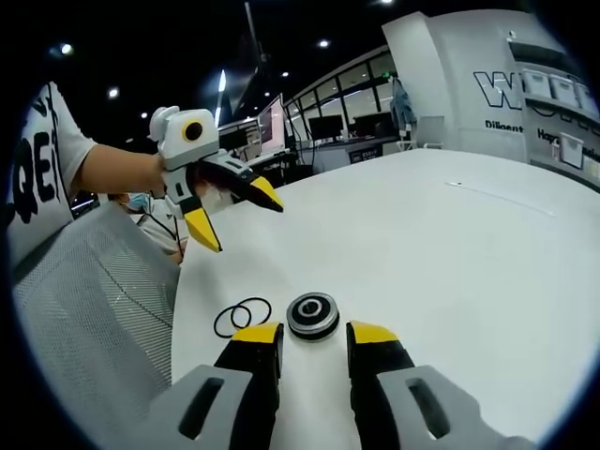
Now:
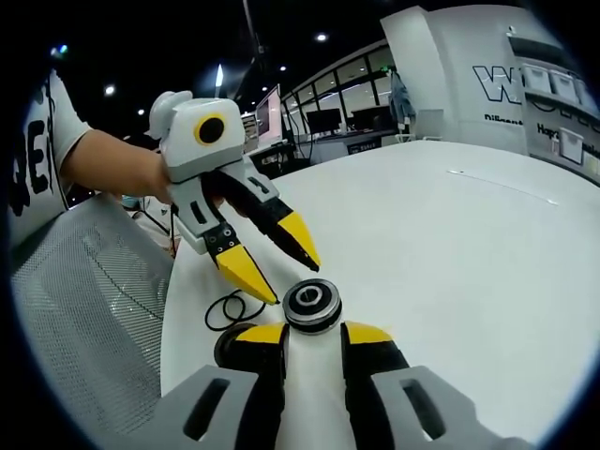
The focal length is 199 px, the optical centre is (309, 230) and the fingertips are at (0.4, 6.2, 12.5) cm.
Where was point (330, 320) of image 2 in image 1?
[328, 329]
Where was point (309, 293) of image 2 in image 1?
[310, 306]
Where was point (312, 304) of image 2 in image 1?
[313, 315]
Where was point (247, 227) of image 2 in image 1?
[250, 233]
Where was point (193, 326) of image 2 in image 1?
[202, 334]
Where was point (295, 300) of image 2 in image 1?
[298, 311]
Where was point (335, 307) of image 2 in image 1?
[333, 317]
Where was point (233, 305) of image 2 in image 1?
[240, 314]
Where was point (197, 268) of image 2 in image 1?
[204, 276]
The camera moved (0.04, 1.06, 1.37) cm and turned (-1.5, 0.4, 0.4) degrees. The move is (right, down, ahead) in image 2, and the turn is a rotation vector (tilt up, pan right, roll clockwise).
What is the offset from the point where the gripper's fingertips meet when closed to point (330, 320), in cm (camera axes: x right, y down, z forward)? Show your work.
Same point in image 1: (328, 329)
Lens distortion: small
With the camera's turn undone = (328, 329) rotated by (1.5, -0.4, -0.4) degrees = (327, 322)
Shift in x = 327 - 330 = -3 px, too small to triangulate
Depth by eye: about 12.8 cm
Right of the camera: about 1.5 cm
Down from the camera: about 6.3 cm
Offset = (right, down, depth) - fingertips = (1.5, 6.3, 12.8) - (0.4, 6.2, 12.5) = (1.1, 0.1, 0.3) cm
If I closed now, would that point be between the fingertips? yes
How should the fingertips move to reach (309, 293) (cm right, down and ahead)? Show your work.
Same point in image 1: (310, 306)
Lens distortion: small
With the camera's turn undone = (310, 306) rotated by (1.5, -0.4, -0.4) degrees = (309, 300)
Shift in y = 300 - 293 = 7 px, too small to triangulate
Depth by eye: about 14.4 cm
Right of the camera: about 0.1 cm
Down from the camera: about 4.8 cm
Offset = (right, down, depth) - fingertips = (0.1, 4.8, 14.4) - (0.4, 6.2, 12.5) = (-0.3, -1.4, 1.9) cm
If I closed now, would that point be between the fingertips? no
